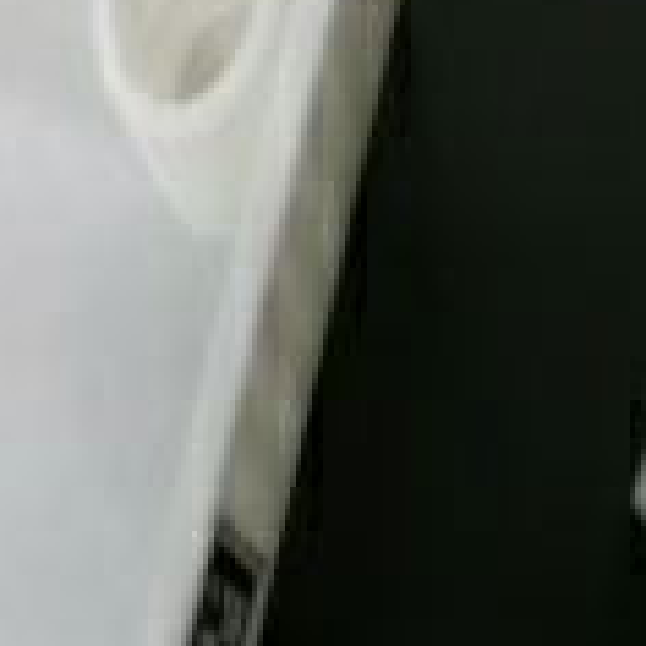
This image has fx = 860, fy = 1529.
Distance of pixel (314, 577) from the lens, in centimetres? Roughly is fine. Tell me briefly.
15 centimetres, roughly.
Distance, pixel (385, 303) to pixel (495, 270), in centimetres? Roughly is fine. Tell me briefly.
Just about 2 centimetres.
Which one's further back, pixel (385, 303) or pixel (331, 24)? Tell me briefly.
Pixel (385, 303), I'd say.
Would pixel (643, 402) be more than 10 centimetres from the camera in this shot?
yes
